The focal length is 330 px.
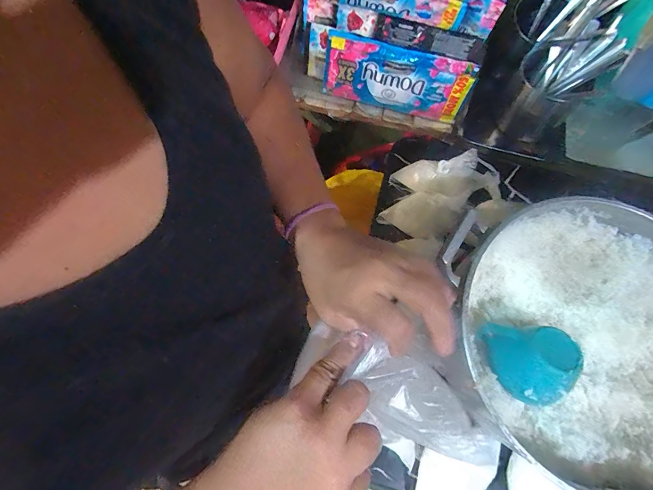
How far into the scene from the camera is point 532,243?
435 mm

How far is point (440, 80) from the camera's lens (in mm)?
512

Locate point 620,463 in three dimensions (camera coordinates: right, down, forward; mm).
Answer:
(301, 223, 337)

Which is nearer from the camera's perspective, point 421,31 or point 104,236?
point 104,236

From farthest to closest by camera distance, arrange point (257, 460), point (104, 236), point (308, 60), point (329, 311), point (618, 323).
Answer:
point (308, 60), point (618, 323), point (329, 311), point (257, 460), point (104, 236)

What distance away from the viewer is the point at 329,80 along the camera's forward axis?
0.555m

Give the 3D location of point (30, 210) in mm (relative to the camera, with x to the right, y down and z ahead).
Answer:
(-122, -14, 136)

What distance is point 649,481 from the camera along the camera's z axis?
12.75 inches

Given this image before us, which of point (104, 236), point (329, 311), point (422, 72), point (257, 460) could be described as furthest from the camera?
point (422, 72)

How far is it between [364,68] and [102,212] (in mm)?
481

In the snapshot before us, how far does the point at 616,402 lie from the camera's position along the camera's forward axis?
0.370 metres

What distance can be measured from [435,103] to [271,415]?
0.526m

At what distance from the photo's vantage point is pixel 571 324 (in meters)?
0.405

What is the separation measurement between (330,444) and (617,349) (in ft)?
1.246

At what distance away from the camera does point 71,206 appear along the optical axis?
0.147m

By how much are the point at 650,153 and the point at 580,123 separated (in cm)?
15.8

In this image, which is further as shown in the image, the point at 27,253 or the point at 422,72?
the point at 422,72

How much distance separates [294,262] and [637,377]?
41.2cm

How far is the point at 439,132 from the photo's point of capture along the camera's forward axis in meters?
0.590

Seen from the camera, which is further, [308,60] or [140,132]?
[308,60]

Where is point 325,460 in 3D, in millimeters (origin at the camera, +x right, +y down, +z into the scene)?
(0, 137, 209)

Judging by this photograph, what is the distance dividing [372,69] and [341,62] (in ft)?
0.163

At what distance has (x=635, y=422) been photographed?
36.4 centimetres
